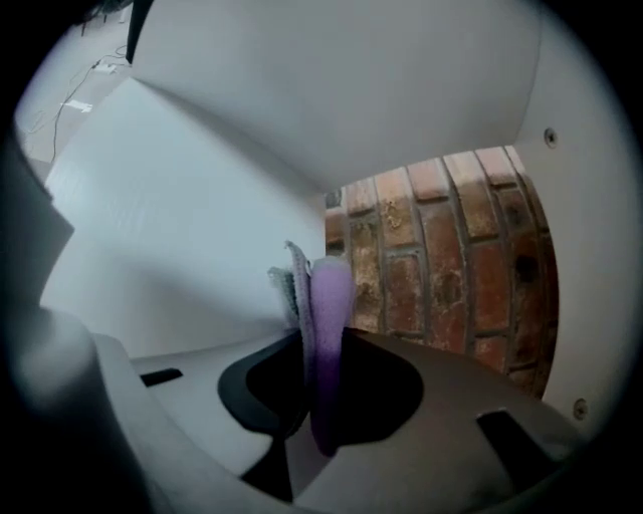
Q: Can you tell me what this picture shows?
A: A wide-angle view from a gripper holding a folded purple and grey cloth inside a white-sided space with a reddish brick surface at the back.
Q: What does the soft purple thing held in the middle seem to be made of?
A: Some kind of fabric
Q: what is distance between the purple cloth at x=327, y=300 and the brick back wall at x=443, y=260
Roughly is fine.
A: 18 cm
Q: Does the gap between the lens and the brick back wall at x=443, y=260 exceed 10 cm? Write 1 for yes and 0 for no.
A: 1
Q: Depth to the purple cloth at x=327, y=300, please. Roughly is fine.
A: 9 cm
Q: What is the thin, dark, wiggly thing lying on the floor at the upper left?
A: Cable
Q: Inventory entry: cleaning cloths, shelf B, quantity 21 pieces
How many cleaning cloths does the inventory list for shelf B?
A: The inventory lists 21 pieces.
